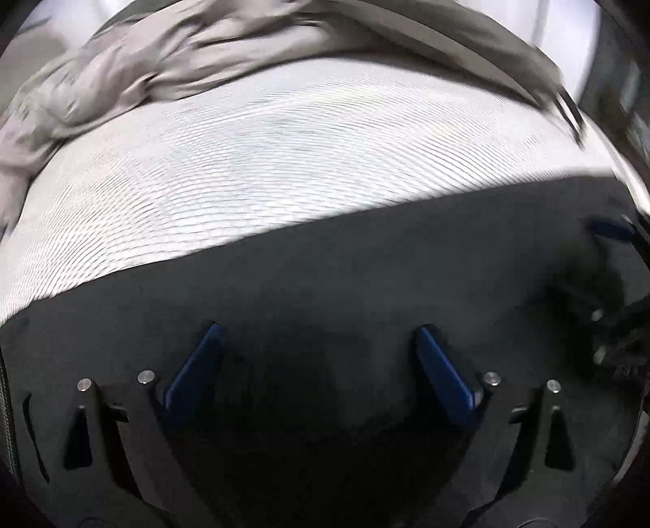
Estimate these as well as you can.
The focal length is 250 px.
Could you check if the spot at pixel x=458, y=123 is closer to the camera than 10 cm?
no
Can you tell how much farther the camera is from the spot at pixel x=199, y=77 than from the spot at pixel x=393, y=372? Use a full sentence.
The front-to-back separation from the spot at pixel x=393, y=372 back to the spot at pixel x=199, y=77 is 18.4 cm.
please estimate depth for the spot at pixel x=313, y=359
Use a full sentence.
From the look of it, the spot at pixel x=313, y=359 is 10.3 cm from the camera.
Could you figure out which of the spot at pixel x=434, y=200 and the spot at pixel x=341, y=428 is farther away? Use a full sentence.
Given the spot at pixel x=434, y=200 and the spot at pixel x=341, y=428, the farther one from the lens is the spot at pixel x=434, y=200.
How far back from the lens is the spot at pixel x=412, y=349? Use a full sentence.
The distance from the camera to the spot at pixel x=412, y=349 is 10.1 cm.
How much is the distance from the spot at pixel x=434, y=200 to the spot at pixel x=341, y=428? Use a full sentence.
The segment joining the spot at pixel x=434, y=200 and the spot at pixel x=341, y=428 has a length of 14.4 cm.
